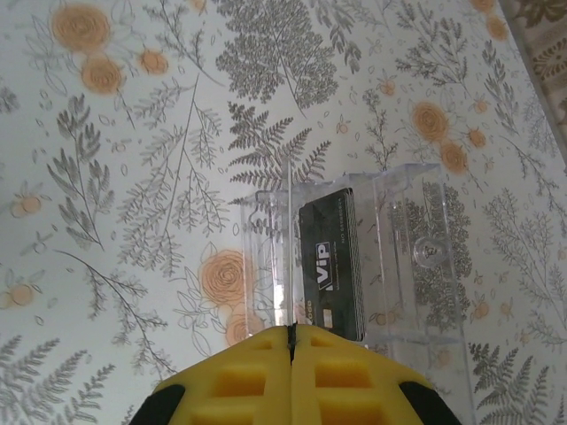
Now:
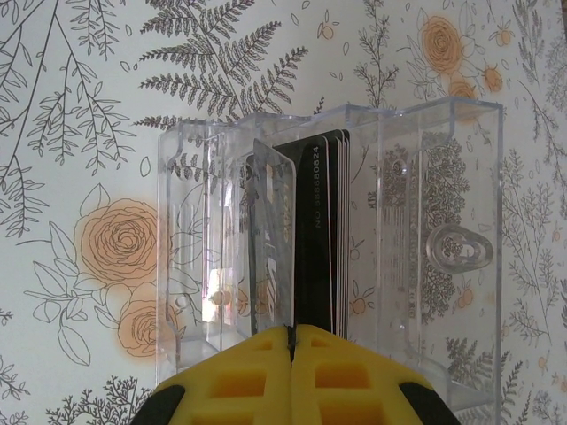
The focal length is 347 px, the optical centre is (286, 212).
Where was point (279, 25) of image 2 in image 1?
[310, 130]
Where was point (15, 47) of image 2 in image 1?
[165, 169]
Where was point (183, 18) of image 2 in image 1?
[251, 137]
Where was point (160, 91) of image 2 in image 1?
[241, 182]
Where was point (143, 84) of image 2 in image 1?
[232, 179]
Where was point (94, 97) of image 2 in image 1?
[205, 191]
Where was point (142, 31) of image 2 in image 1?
[229, 149]
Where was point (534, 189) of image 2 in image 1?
[531, 217]
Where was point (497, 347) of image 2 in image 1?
[518, 352]
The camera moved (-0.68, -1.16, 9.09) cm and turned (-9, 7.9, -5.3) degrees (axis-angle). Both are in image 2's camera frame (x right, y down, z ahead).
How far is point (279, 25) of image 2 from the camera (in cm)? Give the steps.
In image 1: (310, 130)
Lens distortion: small
With the camera's turn undone = (310, 130) rotated by (9, -7.9, 5.3) degrees = (273, 70)
Parallax in y = 70 - 25 = 45 px
Pixels from centre = 70 - 212 = -142 px
Depth = (focal length * move down - pixels from centre * move ahead) / parallax = (347 * (-1.16) - (-142) * 9.09) / 45 = (-402.52 - (-1290.78)) / 45 = 888.26 / 45 = 19.7 cm
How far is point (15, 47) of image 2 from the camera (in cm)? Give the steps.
In image 1: (165, 169)
Lens distortion: small
With the camera's turn undone = (165, 169) rotated by (9, -7.9, 5.3) degrees = (110, 93)
Parallax in x = 110 - 15 = 95 px
Pixels from centre = 110 - 286 = -176 px
Depth = (focal length * move right - pixels from centre * move ahead) / parallax = (347 * (-0.68) - (-176) * 9.09) / 95 = (-235.96 - (-1599.84)) / 95 = 1363.88 / 95 = 14.4 cm
